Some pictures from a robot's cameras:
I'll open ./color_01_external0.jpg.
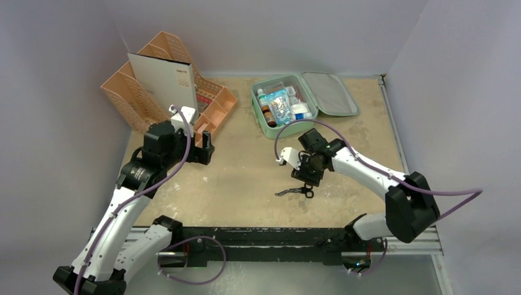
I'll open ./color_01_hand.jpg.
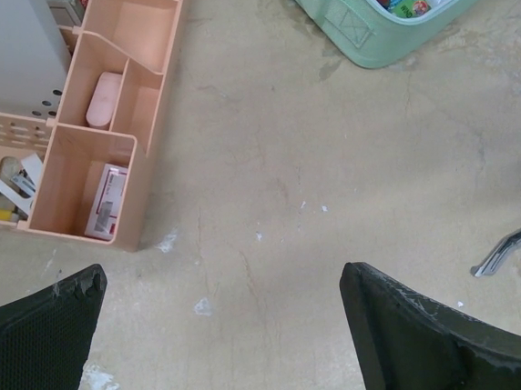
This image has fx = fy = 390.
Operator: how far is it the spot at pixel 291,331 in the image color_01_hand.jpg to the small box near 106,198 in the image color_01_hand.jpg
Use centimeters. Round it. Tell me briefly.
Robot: Roughly 21cm.
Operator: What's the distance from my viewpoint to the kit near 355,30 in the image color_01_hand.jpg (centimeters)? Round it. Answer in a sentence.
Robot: Its depth is about 39cm.
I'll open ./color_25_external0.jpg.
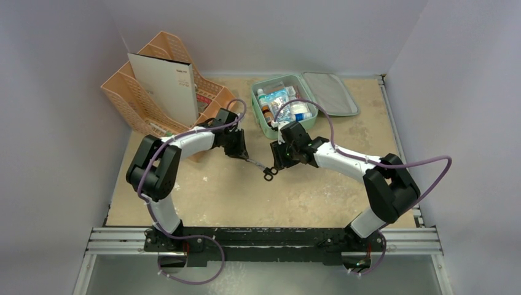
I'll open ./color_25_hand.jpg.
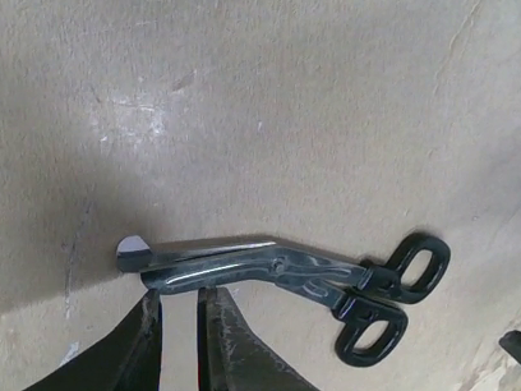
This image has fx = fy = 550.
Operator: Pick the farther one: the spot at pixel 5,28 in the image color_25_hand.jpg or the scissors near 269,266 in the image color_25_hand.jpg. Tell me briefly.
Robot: Farther: the scissors near 269,266 in the image color_25_hand.jpg
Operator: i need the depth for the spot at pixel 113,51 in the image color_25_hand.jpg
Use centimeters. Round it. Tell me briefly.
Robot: Roughly 13cm from the viewpoint.
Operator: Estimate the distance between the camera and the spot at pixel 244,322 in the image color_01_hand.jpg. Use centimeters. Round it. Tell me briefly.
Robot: 36cm from the camera.
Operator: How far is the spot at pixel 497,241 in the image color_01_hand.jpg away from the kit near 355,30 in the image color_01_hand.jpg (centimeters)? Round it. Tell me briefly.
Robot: About 26cm, straight-line.
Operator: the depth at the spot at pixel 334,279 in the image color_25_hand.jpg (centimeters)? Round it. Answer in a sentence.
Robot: The spot at pixel 334,279 in the image color_25_hand.jpg sits about 20cm away.
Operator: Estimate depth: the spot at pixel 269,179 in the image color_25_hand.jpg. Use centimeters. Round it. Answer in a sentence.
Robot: The camera is 17cm from the spot at pixel 269,179 in the image color_25_hand.jpg.
